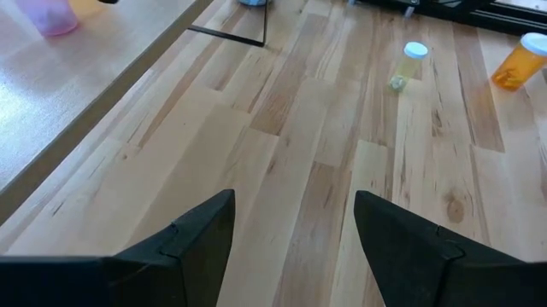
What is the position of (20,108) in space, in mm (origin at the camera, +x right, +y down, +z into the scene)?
(-119, -22, 128)

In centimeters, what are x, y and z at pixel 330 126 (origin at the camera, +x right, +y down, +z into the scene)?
(6.6, -3.5, 33.2)

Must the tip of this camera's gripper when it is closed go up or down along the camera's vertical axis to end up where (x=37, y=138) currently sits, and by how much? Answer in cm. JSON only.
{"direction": "up", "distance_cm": 2.7}

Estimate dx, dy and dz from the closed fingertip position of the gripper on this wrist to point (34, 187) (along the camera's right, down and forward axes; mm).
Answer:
(-112, -6, 6)

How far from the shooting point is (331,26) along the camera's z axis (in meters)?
0.462

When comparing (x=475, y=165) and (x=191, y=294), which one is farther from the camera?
(x=475, y=165)

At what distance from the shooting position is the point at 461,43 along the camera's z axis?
1.528ft

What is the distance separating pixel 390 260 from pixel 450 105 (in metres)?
0.367

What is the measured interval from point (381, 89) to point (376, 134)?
0.276 ft

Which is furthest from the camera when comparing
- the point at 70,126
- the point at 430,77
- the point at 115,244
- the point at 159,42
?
the point at 430,77

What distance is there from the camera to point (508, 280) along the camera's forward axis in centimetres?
4.6

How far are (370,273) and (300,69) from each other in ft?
0.903

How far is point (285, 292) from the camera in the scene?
224 mm

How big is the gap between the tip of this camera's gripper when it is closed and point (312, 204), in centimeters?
16.6

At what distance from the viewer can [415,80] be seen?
0.396m

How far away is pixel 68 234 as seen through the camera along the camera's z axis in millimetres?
236

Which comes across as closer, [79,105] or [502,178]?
[79,105]

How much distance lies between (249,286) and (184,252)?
0.186 meters

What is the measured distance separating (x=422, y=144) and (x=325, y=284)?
20.4 cm

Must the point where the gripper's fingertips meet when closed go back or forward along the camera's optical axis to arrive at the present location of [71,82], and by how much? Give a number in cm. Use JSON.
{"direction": "forward", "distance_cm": 3.1}

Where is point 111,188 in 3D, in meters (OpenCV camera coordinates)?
(-0.157, 0.032, 0.264)

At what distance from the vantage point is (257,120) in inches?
12.94

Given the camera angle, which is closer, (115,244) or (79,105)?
(79,105)

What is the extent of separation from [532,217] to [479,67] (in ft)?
0.835

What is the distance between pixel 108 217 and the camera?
247mm

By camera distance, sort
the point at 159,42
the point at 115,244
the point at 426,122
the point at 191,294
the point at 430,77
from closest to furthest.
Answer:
1. the point at 191,294
2. the point at 159,42
3. the point at 115,244
4. the point at 426,122
5. the point at 430,77

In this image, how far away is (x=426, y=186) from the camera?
29.3 cm
